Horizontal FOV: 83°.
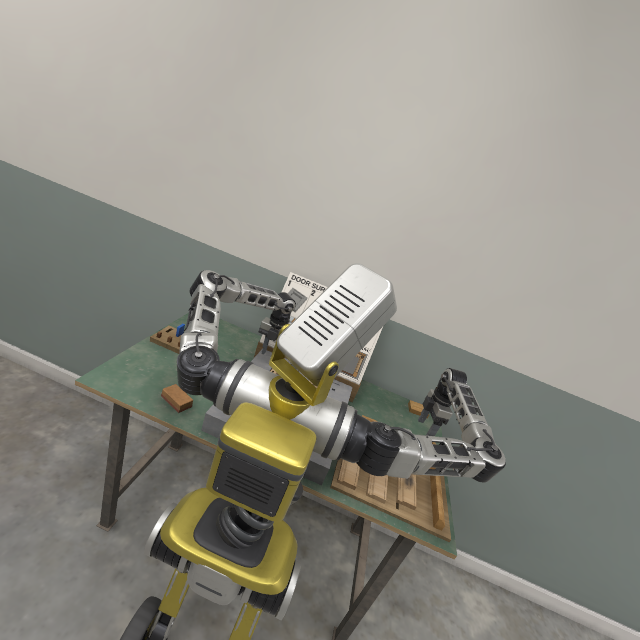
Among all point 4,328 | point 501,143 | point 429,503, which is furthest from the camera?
point 4,328

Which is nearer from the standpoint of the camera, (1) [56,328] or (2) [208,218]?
(2) [208,218]

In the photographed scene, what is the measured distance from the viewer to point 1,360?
2.06m

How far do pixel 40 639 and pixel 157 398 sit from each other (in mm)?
864

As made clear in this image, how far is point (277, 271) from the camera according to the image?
1.53 metres

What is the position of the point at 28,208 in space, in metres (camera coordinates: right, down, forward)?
(-1.370, -0.524, 1.706)

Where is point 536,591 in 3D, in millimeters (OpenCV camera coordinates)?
(1072, 1345, 1799)

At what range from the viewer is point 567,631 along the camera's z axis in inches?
68.89

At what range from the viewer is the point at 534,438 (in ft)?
5.03

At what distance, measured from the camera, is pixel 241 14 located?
4.048 ft

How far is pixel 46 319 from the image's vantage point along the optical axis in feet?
6.32

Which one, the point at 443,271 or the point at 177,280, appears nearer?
the point at 443,271

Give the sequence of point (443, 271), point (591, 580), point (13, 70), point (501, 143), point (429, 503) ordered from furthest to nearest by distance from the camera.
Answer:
1. point (591, 580)
2. point (13, 70)
3. point (443, 271)
4. point (501, 143)
5. point (429, 503)

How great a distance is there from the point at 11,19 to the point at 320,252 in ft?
4.94

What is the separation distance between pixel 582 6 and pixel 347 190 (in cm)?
82.9

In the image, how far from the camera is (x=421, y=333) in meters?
1.48

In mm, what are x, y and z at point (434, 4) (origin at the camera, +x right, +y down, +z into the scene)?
(350, -963, 1109)

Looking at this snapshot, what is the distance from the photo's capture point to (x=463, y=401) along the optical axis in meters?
1.03

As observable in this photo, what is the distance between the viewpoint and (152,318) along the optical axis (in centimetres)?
176.6

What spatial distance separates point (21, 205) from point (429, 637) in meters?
2.65

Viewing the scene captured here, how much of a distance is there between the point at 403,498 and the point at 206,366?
686mm

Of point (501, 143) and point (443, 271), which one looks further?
point (443, 271)

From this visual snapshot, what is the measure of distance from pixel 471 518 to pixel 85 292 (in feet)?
7.18
